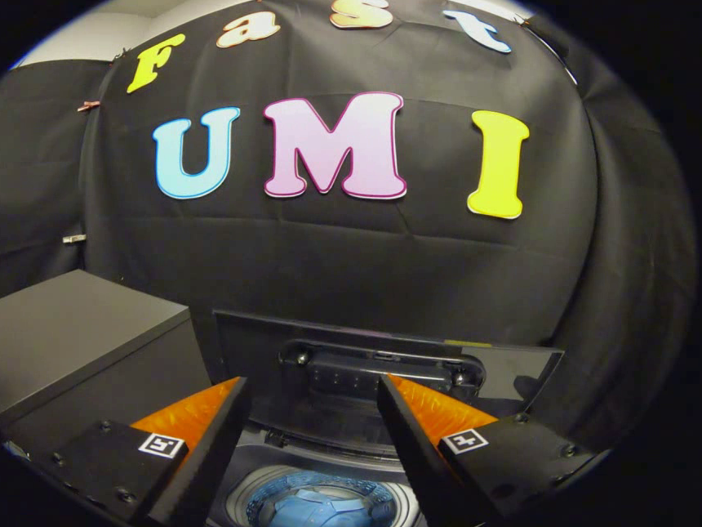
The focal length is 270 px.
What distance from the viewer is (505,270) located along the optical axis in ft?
2.128

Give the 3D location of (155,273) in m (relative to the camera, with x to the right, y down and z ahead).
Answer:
(-0.725, 0.038, 0.808)

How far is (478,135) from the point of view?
548mm

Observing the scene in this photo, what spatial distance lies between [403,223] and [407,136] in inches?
9.86

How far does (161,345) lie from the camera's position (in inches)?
8.61

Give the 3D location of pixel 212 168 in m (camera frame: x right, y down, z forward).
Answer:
(-0.394, -0.325, 0.662)

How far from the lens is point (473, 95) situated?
510mm

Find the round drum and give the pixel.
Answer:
(320,509)

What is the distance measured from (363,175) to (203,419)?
0.640 metres

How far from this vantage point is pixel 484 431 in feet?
0.221

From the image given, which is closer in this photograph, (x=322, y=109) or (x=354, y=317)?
(x=322, y=109)

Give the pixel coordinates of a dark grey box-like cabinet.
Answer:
(67,337)

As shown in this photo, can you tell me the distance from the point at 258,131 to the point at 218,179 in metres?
0.197

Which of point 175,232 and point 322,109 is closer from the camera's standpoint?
point 322,109

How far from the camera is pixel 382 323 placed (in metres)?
0.745

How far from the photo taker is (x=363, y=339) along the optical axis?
0.227m

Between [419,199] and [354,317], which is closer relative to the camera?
[419,199]

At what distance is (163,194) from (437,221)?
84.6cm

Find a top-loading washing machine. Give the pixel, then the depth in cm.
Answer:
(275, 456), 27.1 cm

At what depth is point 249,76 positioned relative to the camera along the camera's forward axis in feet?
1.825
